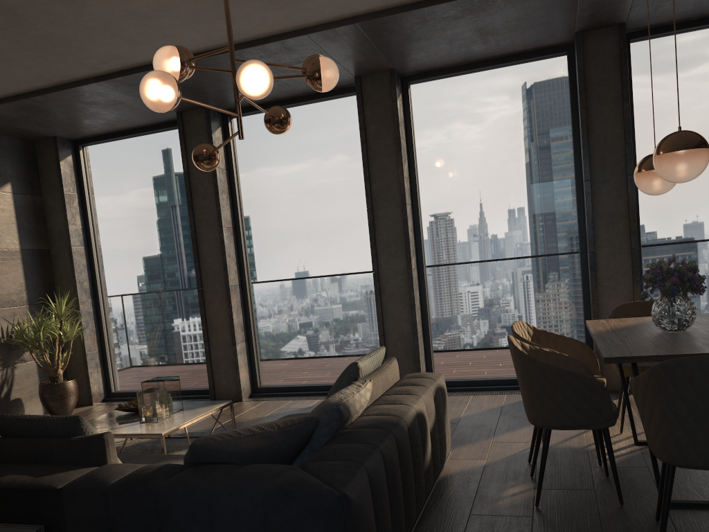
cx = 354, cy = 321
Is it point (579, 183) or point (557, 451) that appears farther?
point (579, 183)

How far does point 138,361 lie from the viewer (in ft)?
23.1

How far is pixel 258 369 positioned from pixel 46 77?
332 centimetres

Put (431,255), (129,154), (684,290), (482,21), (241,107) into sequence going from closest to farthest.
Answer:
(684,290) < (482,21) < (431,255) < (241,107) < (129,154)

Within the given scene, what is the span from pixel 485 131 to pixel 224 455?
4361mm

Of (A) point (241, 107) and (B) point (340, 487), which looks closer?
(B) point (340, 487)

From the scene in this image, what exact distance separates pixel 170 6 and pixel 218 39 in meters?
0.64

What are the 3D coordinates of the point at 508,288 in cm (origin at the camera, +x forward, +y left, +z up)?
(570, -144, 31)

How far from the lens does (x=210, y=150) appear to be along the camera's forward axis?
161 inches

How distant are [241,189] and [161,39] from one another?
2.08 meters

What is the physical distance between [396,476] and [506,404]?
2954 mm

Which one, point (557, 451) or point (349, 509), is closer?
point (349, 509)

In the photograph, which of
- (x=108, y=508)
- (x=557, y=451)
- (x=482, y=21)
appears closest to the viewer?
(x=108, y=508)

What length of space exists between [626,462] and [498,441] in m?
0.87

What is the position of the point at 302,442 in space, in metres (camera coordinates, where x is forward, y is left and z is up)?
(2.44, 0.21, -0.48)

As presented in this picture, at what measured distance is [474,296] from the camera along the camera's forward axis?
5806 millimetres

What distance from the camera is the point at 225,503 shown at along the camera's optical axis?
2.03 meters

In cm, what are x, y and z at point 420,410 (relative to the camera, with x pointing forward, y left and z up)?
(302, -33, -44)

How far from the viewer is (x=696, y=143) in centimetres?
274

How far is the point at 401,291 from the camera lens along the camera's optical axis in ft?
18.8

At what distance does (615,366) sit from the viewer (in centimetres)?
407

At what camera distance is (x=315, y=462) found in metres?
2.21

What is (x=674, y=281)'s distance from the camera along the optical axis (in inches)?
123
